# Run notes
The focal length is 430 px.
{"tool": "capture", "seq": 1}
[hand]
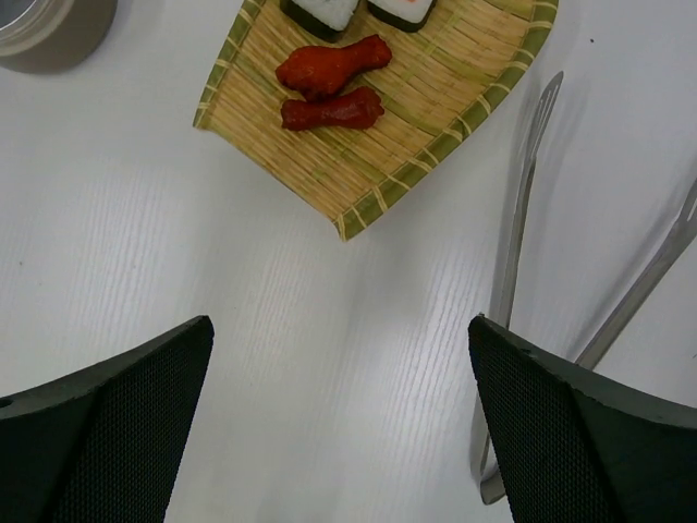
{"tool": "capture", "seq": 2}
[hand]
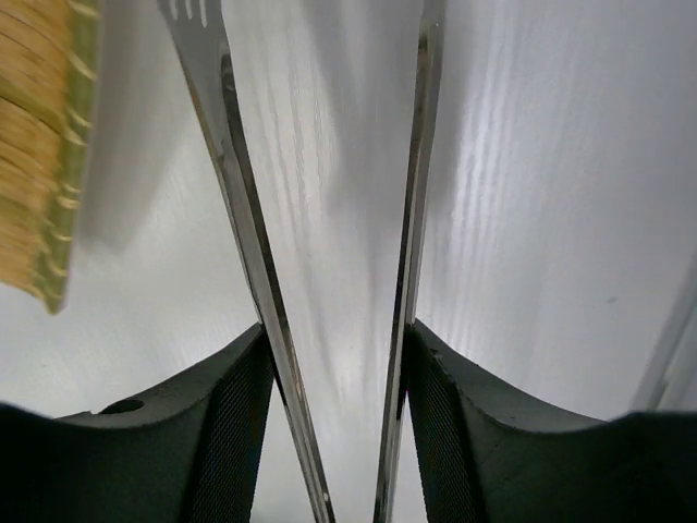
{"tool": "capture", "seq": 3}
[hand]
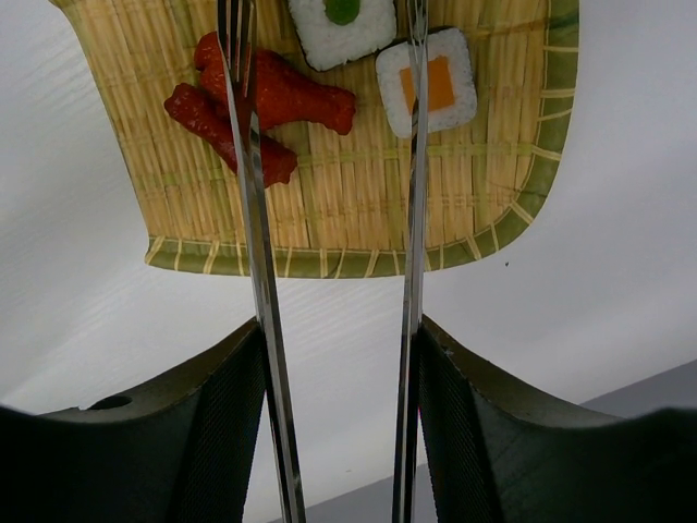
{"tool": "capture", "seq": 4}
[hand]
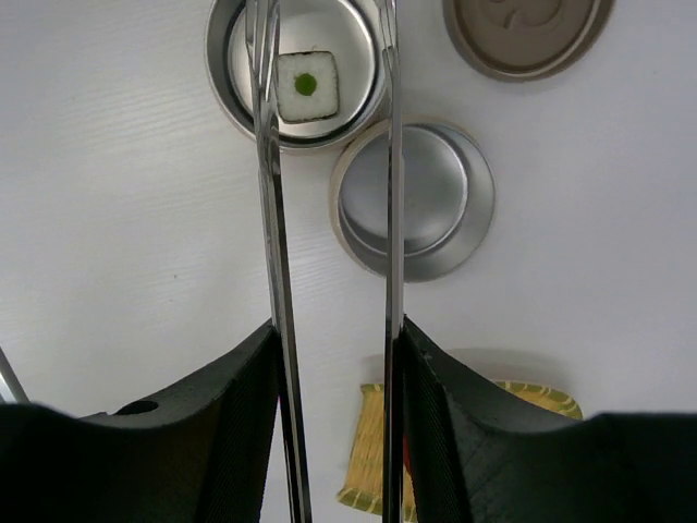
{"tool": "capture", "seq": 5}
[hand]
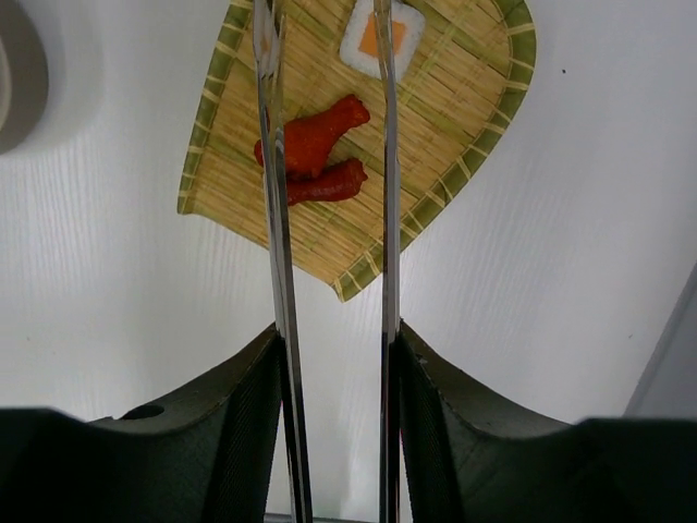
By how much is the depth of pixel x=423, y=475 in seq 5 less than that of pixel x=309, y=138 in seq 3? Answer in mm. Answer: 136
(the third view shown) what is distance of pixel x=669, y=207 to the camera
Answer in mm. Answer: 252
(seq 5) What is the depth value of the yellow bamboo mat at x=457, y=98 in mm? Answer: 261
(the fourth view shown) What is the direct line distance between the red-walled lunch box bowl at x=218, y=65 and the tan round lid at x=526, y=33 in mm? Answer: 212
